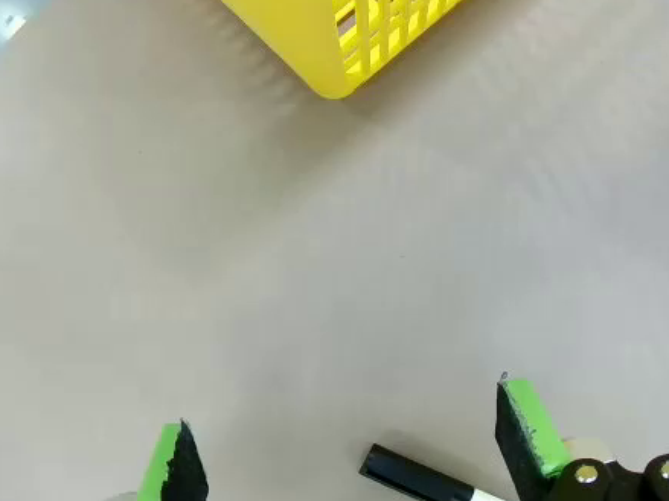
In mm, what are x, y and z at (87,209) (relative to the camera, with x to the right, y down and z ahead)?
(-131, -21, 272)

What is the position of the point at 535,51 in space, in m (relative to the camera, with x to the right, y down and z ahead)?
(0.099, -0.096, 0.245)

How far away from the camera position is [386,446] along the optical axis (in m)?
0.24

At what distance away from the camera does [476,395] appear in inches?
9.23

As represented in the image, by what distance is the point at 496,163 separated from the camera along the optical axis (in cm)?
24.3

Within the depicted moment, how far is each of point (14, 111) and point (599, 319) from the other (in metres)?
0.34

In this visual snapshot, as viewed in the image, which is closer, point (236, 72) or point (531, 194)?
point (531, 194)

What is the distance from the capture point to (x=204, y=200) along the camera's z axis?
0.26m

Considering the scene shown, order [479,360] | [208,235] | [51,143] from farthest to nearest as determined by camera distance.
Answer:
[51,143]
[208,235]
[479,360]

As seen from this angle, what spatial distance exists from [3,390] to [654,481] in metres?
0.31

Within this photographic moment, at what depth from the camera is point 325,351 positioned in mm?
246

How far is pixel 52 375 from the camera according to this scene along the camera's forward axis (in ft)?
0.87

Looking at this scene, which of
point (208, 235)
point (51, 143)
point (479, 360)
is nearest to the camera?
point (479, 360)

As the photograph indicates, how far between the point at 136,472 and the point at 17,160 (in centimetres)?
19.0

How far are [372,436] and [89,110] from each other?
8.90 inches

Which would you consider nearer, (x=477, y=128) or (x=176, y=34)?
(x=477, y=128)

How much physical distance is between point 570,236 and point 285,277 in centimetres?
13.2

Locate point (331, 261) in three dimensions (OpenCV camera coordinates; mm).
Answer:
(-1, 5, 250)

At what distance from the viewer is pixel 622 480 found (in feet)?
0.29

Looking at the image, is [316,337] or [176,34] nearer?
[316,337]

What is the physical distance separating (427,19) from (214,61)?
4.42 inches

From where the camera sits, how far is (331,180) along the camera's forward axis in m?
0.25

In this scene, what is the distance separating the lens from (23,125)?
28.5cm
